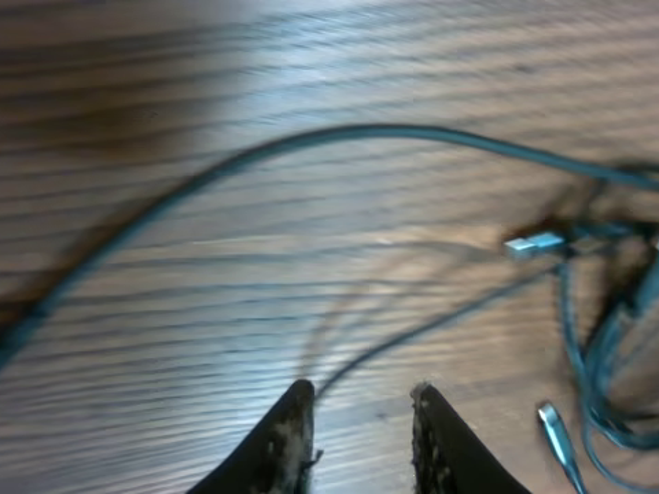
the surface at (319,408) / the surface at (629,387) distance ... 6.7 in
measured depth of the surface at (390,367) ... 6.7 in
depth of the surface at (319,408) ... 6.6 in
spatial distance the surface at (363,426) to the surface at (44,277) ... 4.8 in
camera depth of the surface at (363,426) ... 7.0 in
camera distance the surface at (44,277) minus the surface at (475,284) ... -1.6 in
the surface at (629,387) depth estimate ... 8.7 in
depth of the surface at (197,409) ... 6.1 in
